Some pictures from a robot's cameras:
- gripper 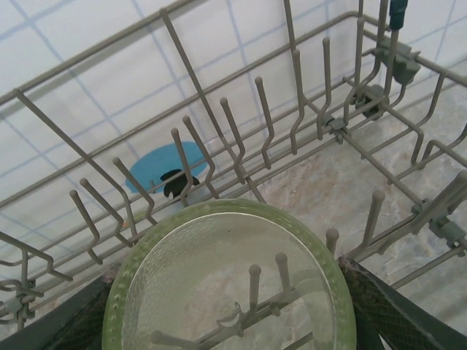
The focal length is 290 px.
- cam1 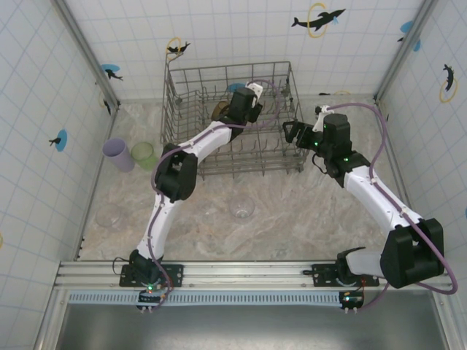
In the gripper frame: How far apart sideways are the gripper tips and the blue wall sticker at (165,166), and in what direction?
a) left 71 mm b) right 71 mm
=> a
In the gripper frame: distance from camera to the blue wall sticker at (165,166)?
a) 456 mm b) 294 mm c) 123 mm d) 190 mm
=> b
